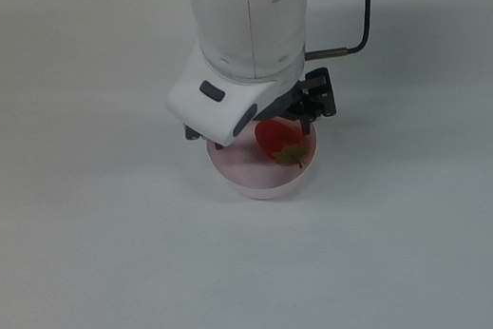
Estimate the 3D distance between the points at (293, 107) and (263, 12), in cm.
25.5
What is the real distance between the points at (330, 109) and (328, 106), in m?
0.008
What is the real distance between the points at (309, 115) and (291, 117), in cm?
2.3
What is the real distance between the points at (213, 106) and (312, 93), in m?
0.155
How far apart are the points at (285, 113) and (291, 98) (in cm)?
5.0
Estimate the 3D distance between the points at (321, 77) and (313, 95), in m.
0.020
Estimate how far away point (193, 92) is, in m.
0.686
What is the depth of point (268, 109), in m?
0.752
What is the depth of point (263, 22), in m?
0.595
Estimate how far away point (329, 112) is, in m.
0.848
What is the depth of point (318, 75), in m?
0.805
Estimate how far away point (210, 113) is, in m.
0.684
